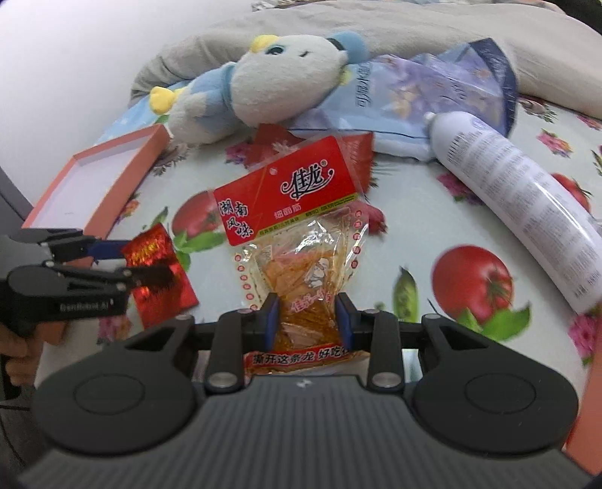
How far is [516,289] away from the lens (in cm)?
16.1

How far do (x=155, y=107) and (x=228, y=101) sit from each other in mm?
116

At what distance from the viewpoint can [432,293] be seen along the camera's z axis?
0.578 feet

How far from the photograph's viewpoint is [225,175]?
0.304 m

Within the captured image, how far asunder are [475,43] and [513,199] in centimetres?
20.2

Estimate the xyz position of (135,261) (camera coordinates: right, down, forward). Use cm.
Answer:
(-15.1, 2.7, 21.3)

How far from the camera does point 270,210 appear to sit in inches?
7.01

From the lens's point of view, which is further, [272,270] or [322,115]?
[322,115]

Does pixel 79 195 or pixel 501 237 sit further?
pixel 79 195

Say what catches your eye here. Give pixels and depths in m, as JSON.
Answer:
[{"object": "red label", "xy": [290, 203], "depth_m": 0.175}]

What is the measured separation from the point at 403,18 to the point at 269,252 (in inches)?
21.60

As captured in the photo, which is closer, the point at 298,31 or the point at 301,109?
the point at 301,109

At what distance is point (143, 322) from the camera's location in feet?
0.630

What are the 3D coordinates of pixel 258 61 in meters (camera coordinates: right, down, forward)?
(-0.049, -0.172, 0.244)

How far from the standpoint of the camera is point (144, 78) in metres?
0.602

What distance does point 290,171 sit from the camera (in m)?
0.174

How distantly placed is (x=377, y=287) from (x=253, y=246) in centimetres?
9.0

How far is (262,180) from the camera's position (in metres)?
0.179
